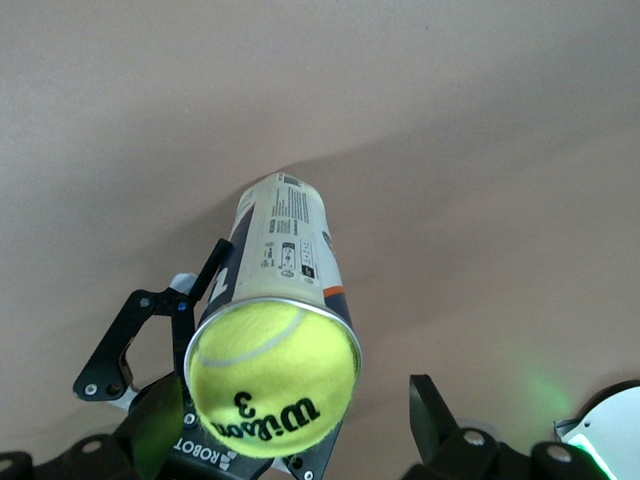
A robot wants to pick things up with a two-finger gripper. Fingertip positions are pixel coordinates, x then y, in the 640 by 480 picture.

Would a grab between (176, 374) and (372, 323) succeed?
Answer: Yes

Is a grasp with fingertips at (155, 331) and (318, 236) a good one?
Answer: No

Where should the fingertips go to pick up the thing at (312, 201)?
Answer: [[181, 380], [375, 341]]

